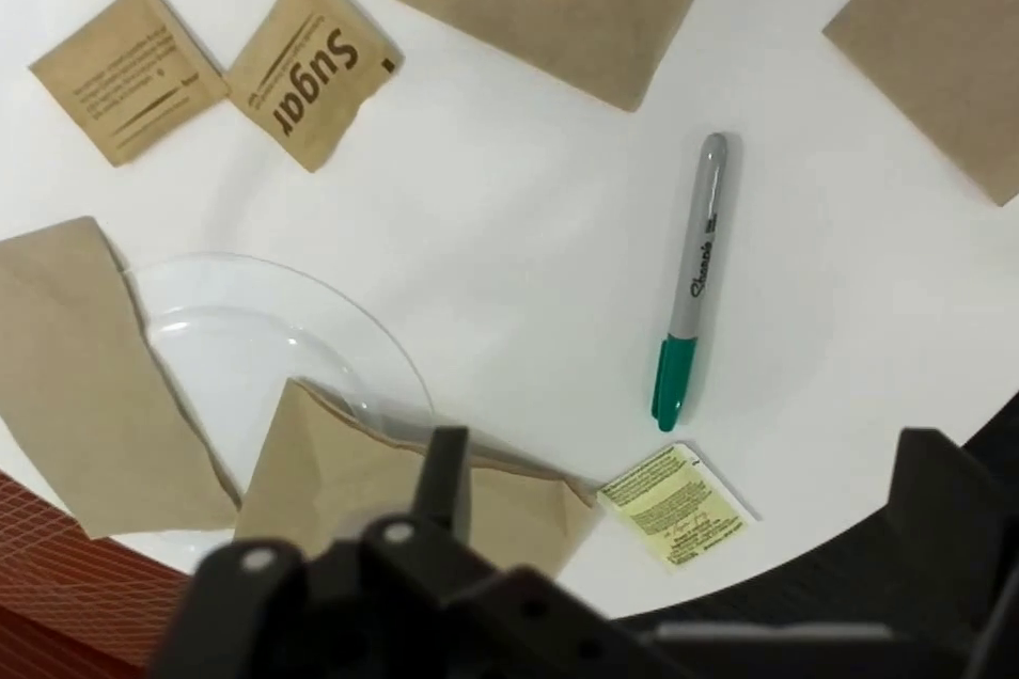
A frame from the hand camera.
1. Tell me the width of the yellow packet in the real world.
52 mm
